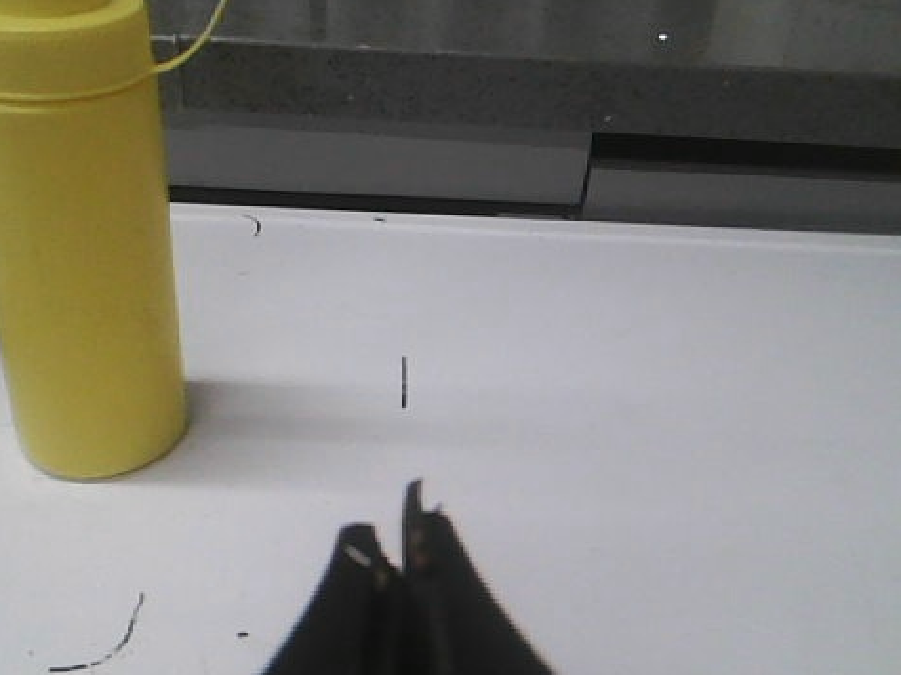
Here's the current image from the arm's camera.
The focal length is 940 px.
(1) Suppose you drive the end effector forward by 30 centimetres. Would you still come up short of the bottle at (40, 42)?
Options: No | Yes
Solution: No
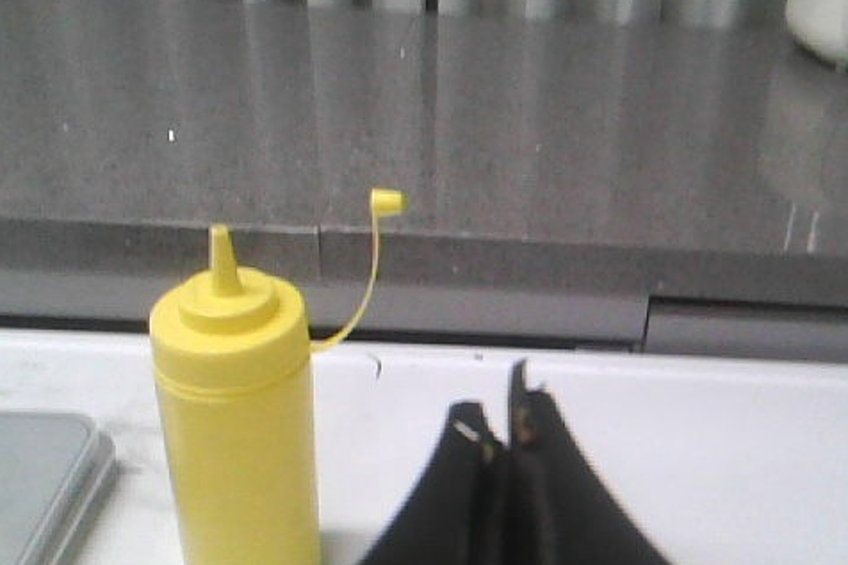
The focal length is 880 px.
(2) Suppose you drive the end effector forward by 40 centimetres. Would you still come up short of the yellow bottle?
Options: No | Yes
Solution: No
